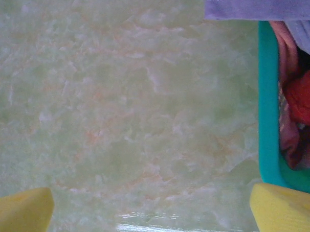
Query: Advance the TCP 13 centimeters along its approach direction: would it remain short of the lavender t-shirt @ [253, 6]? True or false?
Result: false
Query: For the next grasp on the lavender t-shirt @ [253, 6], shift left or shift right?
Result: right
